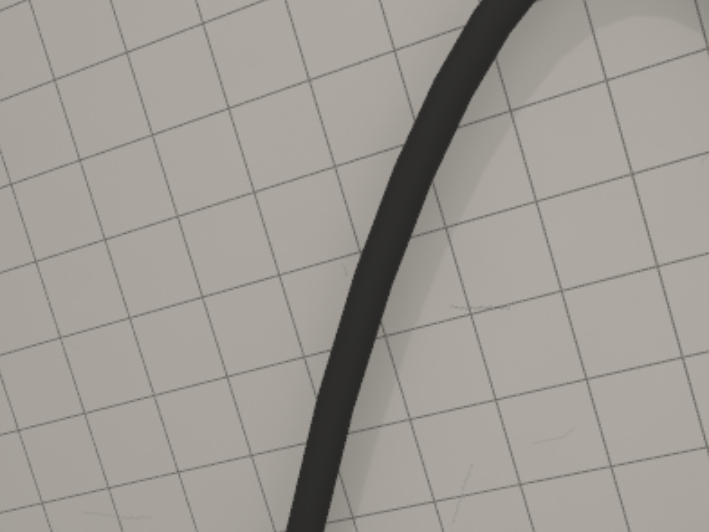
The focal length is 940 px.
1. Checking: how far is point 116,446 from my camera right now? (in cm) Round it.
17 cm
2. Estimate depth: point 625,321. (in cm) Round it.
15 cm
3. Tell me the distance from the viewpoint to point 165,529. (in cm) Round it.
17 cm
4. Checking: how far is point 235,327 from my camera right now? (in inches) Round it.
6 in
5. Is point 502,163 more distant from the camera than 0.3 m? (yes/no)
No
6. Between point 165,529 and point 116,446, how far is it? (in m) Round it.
0.02 m
